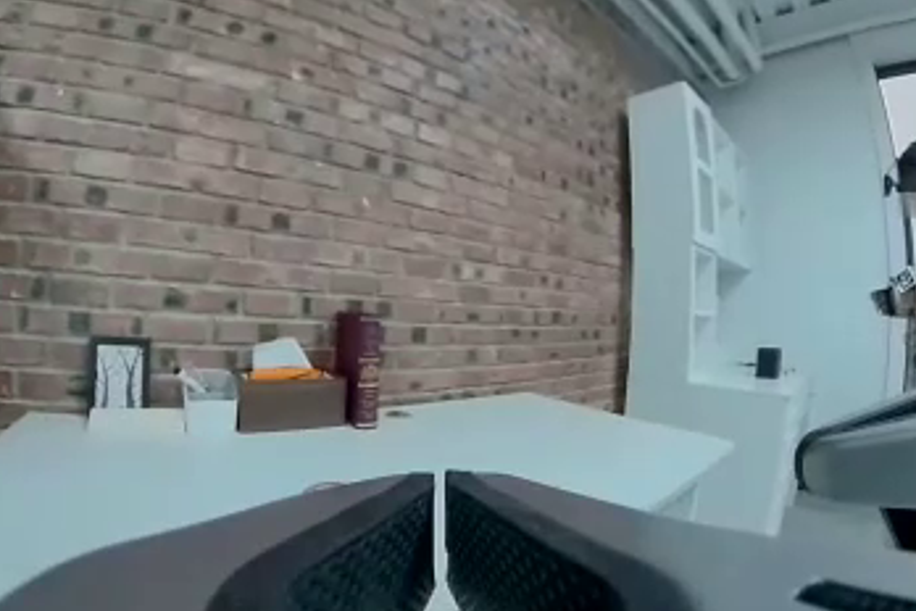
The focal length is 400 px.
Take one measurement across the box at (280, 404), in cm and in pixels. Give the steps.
Real size ≈ 19.9 cm
Edges: (240, 404), (346, 404)
Apparent size = 346 − 240 = 106 px
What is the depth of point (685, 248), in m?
1.36
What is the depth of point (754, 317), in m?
1.96
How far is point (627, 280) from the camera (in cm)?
162.5
